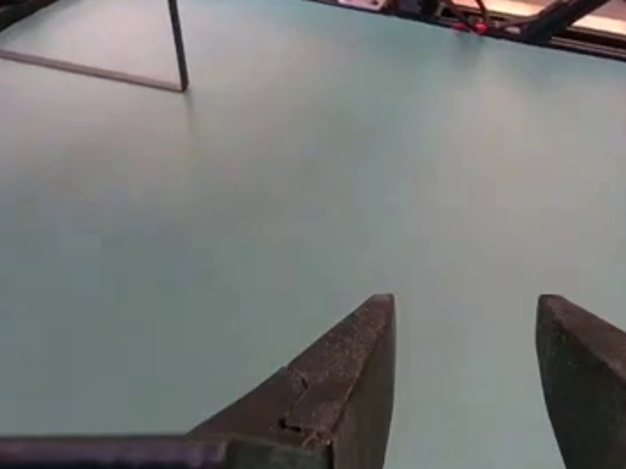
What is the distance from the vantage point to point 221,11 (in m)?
0.641

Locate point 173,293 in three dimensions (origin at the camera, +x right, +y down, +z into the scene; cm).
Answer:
(-7.7, 3.3, 34.6)

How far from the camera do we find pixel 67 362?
31.3 cm

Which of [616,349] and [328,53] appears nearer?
[616,349]

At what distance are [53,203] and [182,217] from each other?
84mm

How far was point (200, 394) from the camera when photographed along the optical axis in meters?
0.298

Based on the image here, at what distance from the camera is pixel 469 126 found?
1.585 feet

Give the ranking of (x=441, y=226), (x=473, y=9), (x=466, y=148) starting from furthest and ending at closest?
(x=473, y=9) → (x=466, y=148) → (x=441, y=226)

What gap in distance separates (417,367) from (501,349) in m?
0.051

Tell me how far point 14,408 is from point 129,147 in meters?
0.216

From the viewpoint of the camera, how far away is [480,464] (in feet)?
0.869

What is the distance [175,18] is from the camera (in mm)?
480

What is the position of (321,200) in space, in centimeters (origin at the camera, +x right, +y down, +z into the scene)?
(0.8, -2.4, 40.9)

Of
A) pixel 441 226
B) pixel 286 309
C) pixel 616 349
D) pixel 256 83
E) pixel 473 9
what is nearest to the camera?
pixel 616 349

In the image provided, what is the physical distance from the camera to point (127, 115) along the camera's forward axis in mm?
488

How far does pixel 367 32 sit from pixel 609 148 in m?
0.291

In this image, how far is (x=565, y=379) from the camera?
85mm

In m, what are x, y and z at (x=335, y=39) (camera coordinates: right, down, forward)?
(0.025, -0.205, 0.599)

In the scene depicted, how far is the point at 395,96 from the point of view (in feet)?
1.702

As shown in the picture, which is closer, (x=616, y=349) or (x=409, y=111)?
(x=616, y=349)

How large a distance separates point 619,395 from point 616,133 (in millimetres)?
490

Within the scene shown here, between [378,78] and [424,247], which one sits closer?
[424,247]

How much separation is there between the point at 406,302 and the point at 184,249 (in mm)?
142
